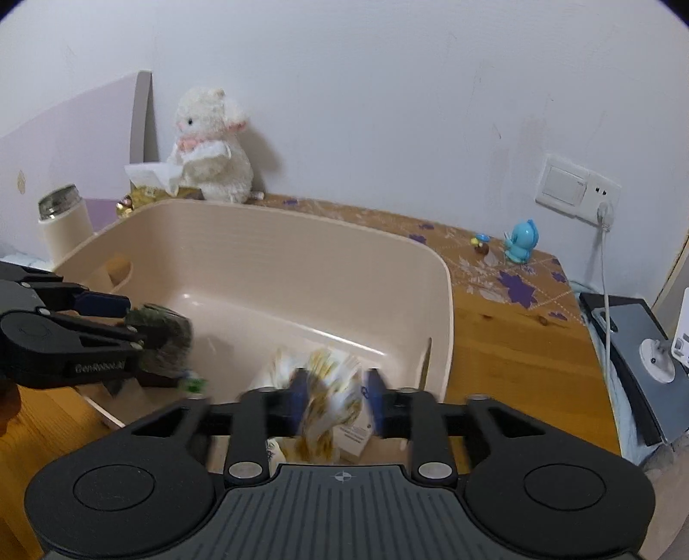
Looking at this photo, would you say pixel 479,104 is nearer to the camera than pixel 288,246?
no

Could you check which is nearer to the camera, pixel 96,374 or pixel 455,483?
pixel 455,483

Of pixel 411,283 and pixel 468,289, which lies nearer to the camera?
pixel 411,283

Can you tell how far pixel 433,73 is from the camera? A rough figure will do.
approx. 38 cm

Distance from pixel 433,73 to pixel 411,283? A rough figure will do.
approx. 37 cm

